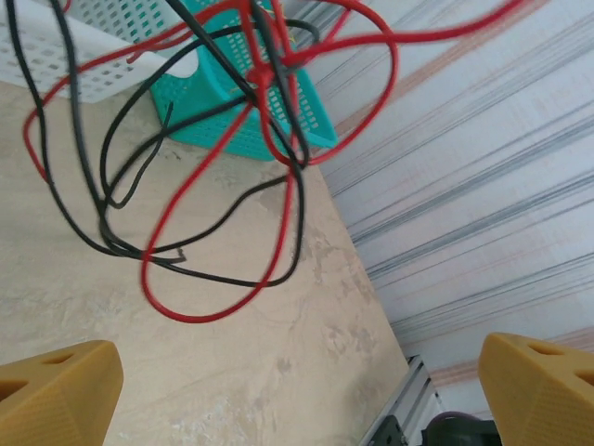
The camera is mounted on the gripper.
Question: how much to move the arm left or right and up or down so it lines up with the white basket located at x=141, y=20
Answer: Left 0.143 metres; up 0.092 metres

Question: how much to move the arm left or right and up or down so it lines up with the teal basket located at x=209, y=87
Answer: Left 0.077 metres; up 0.038 metres

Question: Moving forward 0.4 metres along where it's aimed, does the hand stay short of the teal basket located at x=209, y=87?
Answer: No

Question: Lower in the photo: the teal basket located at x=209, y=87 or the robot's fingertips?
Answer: The robot's fingertips

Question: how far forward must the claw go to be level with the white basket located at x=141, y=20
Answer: 0.307 metres

